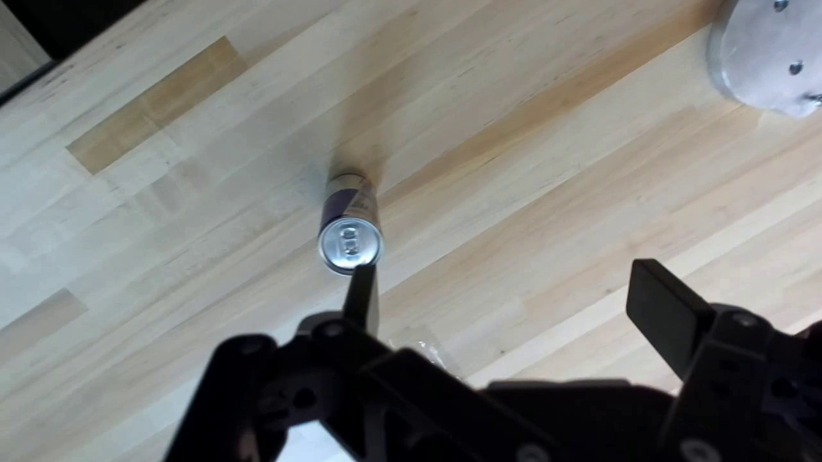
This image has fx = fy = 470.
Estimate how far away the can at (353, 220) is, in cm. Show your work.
Physical size ≈ 4.7 cm
Opposite edges: (319, 226), (378, 217)
Apparent size = √((378 − 319)² + (226 − 217)²) = 60 px
Depth = focal length × physical size ÷ apparent size = 470 × 4.7 ÷ 60 = 36.8 cm
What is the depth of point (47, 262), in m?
0.48
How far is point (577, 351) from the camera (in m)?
0.61
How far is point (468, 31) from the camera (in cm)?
44.9
